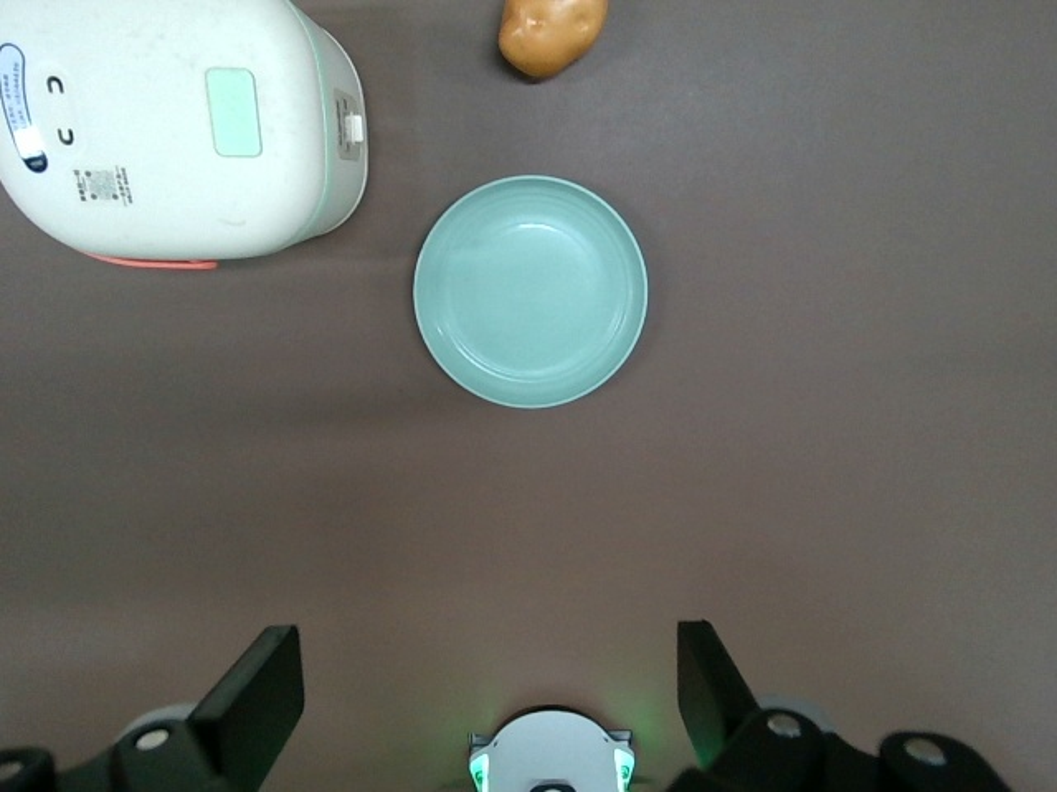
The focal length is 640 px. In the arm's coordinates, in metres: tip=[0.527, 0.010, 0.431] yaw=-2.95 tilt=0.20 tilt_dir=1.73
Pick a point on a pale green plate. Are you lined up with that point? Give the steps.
Pale green plate: pixel (529, 292)
Where the gripper would land: (529, 300)
Error right in the picture ≈ 0.000 m
Error up in the picture ≈ 0.007 m
Picture right, in the arm's axes = (cos(yaw), sin(yaw)) = (cos(-2.95), sin(-2.95)) = (-0.982, -0.190)
Picture up, in the arm's axes = (-sin(yaw), cos(yaw)) = (0.190, -0.982)
Move = error right × picture right + error up × picture up = 0.000 × (-0.982, -0.190) + 0.007 × (0.190, -0.982) = (0.001, -0.007) m
Target = tip + move = (0.527, 0.010) + (0.001, -0.007) = (0.528, 0.003) m
Distance to move = √(0.001² + (-0.007)²) = 0.007 m
Lined up (within 0.02 m)? 0.007 < 0.02, so yes
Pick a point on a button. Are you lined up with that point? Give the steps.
Button: pixel (236, 113)
Where the gripper would land: (529, 300)
Error right in the picture ≈ -0.152 m
Error up in the picture ≈ 0.139 m
Picture right, in the arm's axes = (cos(yaw), sin(yaw)) = (cos(-2.95), sin(-2.95)) = (-0.982, -0.190)
Picture up, in the arm's axes = (-sin(yaw), cos(yaw)) = (0.190, -0.982)
Move = error right × picture right + error up × picture up = -0.152 × (-0.982, -0.190) + 0.139 × (0.190, -0.982) = (0.176, -0.108) m
Target = tip + move = (0.527, 0.010) + (0.176, -0.108) = (0.703, -0.098) m
Distance to move = √(0.176² + (-0.108)²) = 0.206 m
Lined up (within 0.02 m)? 0.206 ≥ 0.02, so no
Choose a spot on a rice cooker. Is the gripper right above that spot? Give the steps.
Rice cooker: pixel (167, 134)
Where the gripper would land: (529, 300)
Error right in the picture ≈ -0.192 m
Error up in the picture ≈ 0.129 m
Picture right, in the arm's axes = (cos(yaw), sin(yaw)) = (cos(-2.95), sin(-2.95)) = (-0.982, -0.190)
Picture up, in the arm's axes = (-sin(yaw), cos(yaw)) = (0.190, -0.982)
Move = error right × picture right + error up × picture up = -0.192 × (-0.982, -0.190) + 0.129 × (0.190, -0.982) = (0.213, -0.090) m
Target = tip + move = (0.527, 0.010) + (0.213, -0.090) = (0.740, -0.080) m
Distance to move = √(0.213² + (-0.090)²) = 0.231 m
Lined up (within 0.02 m)? 0.231 ≥ 0.02, so no
